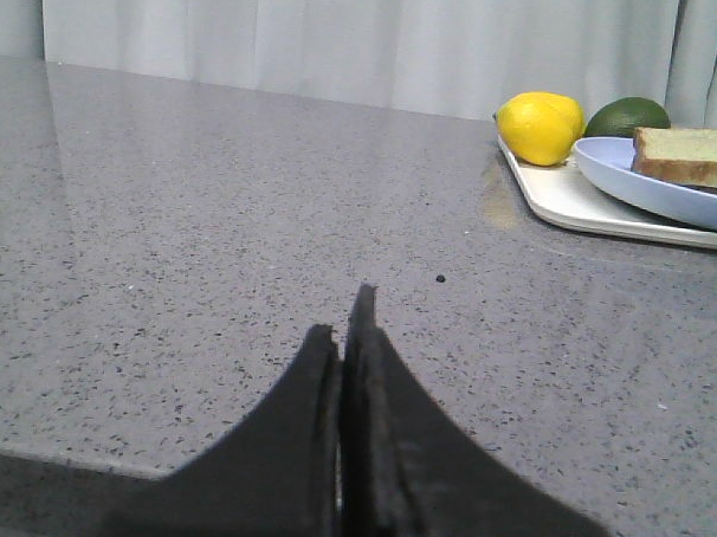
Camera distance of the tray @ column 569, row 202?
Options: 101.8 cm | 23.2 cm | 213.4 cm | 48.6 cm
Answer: 48.6 cm
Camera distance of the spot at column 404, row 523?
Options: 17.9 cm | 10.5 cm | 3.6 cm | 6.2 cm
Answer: 6.2 cm
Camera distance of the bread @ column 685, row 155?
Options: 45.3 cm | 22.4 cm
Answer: 45.3 cm
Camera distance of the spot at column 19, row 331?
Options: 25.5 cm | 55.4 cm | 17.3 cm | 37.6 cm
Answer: 25.5 cm
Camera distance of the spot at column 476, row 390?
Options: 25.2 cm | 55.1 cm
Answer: 25.2 cm
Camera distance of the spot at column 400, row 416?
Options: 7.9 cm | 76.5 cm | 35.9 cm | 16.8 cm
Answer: 7.9 cm
